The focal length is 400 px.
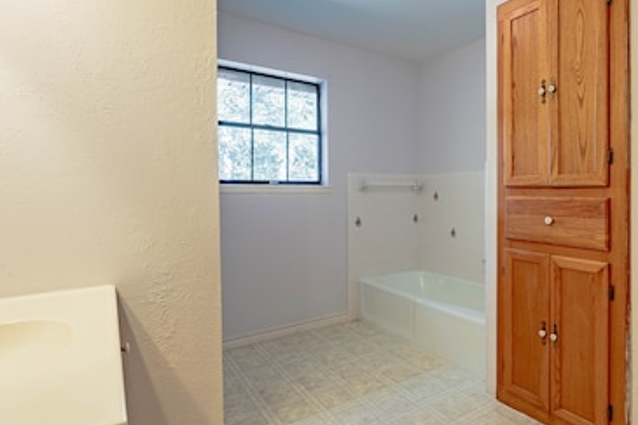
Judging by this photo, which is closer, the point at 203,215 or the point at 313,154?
the point at 203,215

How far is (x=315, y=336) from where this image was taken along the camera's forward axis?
3206 mm

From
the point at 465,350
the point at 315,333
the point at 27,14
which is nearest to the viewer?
the point at 27,14

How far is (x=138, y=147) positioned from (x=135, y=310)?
564mm

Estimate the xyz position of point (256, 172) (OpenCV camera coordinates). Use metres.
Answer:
(-0.43, -0.33, 3.26)

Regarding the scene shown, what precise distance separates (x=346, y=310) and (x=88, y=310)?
2464 millimetres

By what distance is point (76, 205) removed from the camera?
57.8 inches

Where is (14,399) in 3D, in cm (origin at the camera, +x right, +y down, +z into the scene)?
(-50, 31, 81)

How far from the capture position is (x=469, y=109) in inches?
130

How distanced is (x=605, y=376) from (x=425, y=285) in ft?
7.00

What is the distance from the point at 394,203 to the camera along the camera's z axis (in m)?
3.73

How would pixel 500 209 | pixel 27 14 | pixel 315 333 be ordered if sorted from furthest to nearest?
1. pixel 315 333
2. pixel 500 209
3. pixel 27 14

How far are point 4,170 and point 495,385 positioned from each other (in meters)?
2.22

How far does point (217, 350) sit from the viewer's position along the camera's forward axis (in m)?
1.68

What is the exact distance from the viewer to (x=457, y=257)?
11.3 feet

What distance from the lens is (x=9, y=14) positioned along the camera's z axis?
4.49 ft

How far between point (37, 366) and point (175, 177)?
0.76 m

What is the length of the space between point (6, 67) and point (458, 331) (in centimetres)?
244

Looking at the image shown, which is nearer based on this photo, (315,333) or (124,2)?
(124,2)

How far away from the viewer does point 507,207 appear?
187 centimetres

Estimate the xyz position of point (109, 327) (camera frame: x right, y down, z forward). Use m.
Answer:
(-0.51, 0.29, 1.16)

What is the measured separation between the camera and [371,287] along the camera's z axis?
3391mm

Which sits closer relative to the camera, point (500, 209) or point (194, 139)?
point (194, 139)
